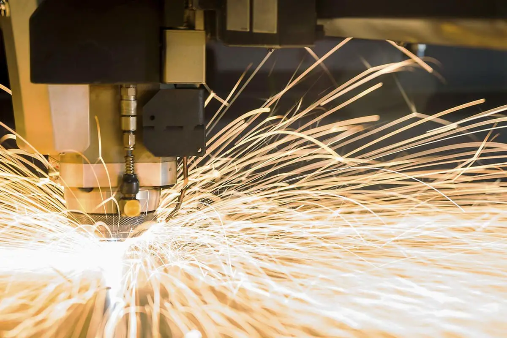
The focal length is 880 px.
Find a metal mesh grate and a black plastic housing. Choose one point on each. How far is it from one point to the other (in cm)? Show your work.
Metal mesh grate: pixel (114, 222), depth ≈ 77.3 cm
Black plastic housing: pixel (175, 123), depth ≈ 75.5 cm
Gap in the image plane ≈ 10.3 cm
Depth gap = 77.3 − 75.5 = 1.8 cm
Total distance = √(gap in the image plane² + depth gap²) = √(10.3² + 1.8²) = 10.5 cm
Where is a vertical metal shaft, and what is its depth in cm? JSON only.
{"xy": [129, 147], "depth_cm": 75.2}
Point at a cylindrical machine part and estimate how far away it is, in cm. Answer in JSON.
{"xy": [113, 164], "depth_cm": 76.3}
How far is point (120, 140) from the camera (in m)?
0.757
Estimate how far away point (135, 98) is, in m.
0.746
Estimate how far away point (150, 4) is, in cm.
70.8
